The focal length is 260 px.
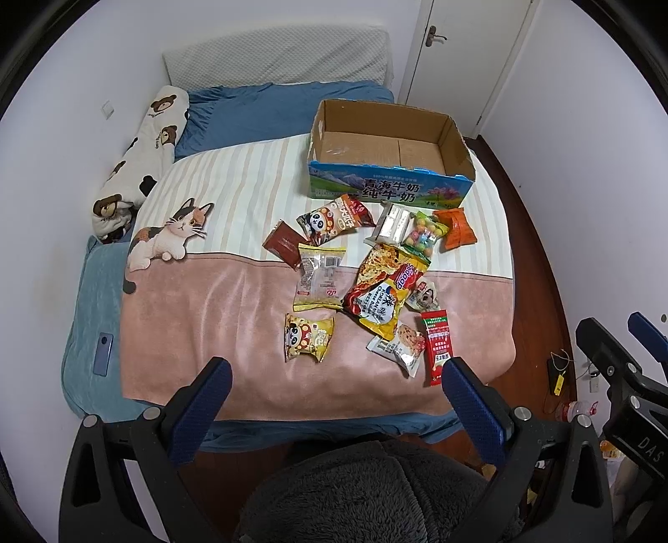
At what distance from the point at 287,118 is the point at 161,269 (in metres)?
1.233

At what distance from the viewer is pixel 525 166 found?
1.467 m

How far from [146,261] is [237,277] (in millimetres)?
186

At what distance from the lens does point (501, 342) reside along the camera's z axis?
0.362 m

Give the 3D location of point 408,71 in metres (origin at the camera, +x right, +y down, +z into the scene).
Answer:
(0.477, -1.531, 1.297)

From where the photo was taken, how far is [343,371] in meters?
0.327

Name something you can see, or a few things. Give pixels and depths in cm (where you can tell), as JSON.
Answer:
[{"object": "big yellow-red noodle bag", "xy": [382, 293]}, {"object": "phone", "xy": [101, 355]}, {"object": "empty cardboard box", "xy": [390, 184]}, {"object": "clear-fronted packet", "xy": [320, 278]}, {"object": "yellow panda packet", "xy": [308, 337], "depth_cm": 31.8}, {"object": "bear-print bolster", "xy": [142, 163]}]

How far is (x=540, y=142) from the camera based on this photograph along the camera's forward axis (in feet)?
3.979

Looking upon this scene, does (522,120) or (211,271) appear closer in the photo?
(211,271)

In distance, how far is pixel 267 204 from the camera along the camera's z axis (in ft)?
1.374

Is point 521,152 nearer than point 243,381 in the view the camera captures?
No

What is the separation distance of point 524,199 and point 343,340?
2065mm

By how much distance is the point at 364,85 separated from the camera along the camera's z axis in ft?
4.446

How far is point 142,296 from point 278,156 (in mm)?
371

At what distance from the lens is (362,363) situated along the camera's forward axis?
12.95 inches

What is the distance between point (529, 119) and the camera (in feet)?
3.983

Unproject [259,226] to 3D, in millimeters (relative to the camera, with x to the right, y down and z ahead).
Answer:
(-132, -101, 395)
